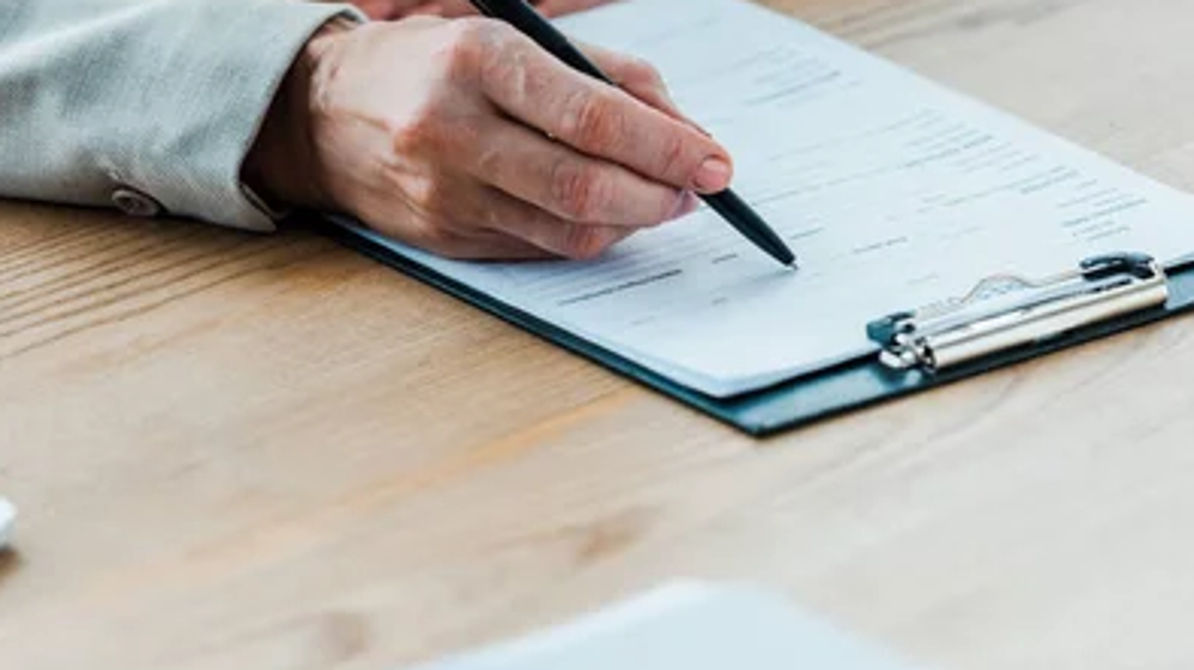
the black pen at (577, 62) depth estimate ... 1212 millimetres
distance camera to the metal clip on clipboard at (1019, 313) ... 1136 millimetres
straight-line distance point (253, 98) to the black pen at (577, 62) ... 100 millimetres
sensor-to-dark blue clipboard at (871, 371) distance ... 1125 millimetres
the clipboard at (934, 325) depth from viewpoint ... 1132 millimetres
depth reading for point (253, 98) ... 1230 millimetres
